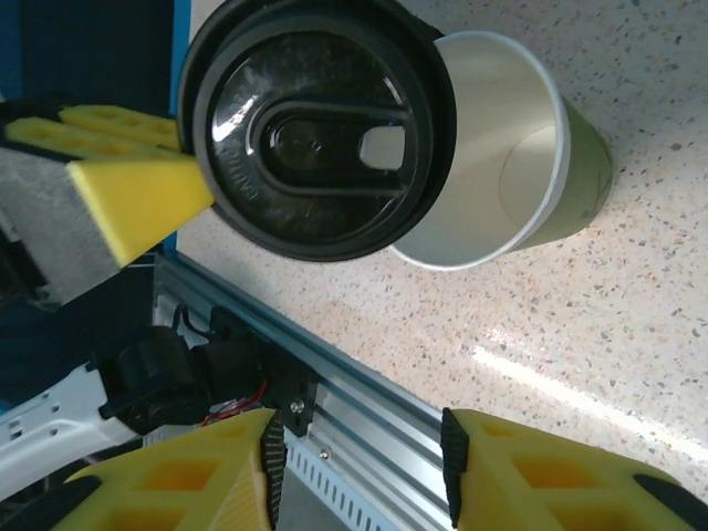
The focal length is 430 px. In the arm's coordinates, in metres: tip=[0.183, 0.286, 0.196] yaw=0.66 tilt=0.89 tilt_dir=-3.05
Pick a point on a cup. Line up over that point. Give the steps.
Cup: pixel (529, 181)
Spot straight below the gripper: (620, 327)
Error right in the image ~ -0.046 m
Error up in the image ~ 0.080 m
Image right, in the arm's axes = (cos(yaw), sin(yaw)) = (cos(0.66), sin(0.66)) = (0.790, 0.613)
Image up, in the arm's axes = (-sin(yaw), cos(yaw)) = (-0.613, 0.790)
Move = error right * image right + error up * image up = -0.046 * (0.790, 0.613) + 0.080 * (-0.613, 0.790) = (-0.085, 0.035) m
Goal = tip + move = (0.183, 0.286) + (-0.085, 0.035) = (0.098, 0.321) m
Distance to move = sqrt((-0.085)**2 + 0.035**2) = 0.092 m
Lined up already (within 0.02 m)? 0.092 >= 0.02, so no
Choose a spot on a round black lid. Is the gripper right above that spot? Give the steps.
Round black lid: pixel (311, 74)
Spot straight below the gripper: (620, 327)
Error right in the image ~ -0.030 m
Error up in the image ~ 0.088 m
Image right, in the arm's axes = (cos(yaw), sin(yaw)) = (cos(0.66), sin(0.66)) = (0.790, 0.613)
Image up, in the arm's axes = (-sin(yaw), cos(yaw)) = (-0.613, 0.790)
Move = error right * image right + error up * image up = -0.030 * (0.790, 0.613) + 0.088 * (-0.613, 0.790) = (-0.078, 0.051) m
Goal = tip + move = (0.183, 0.286) + (-0.078, 0.051) = (0.105, 0.337) m
Distance to move = sqrt((-0.078)**2 + 0.051**2) = 0.093 m
Lined up (within 0.02 m)? 0.093 >= 0.02, so no
